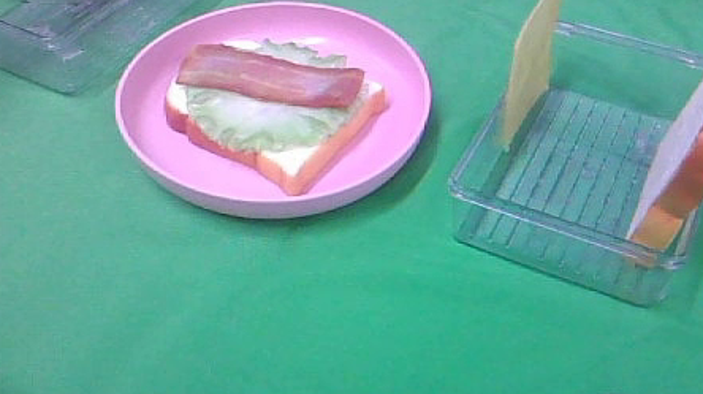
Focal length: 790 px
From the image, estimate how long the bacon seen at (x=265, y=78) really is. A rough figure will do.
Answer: About 12 cm, I think.
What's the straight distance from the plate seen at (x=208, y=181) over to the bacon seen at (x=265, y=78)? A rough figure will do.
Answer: Approximately 8 cm.
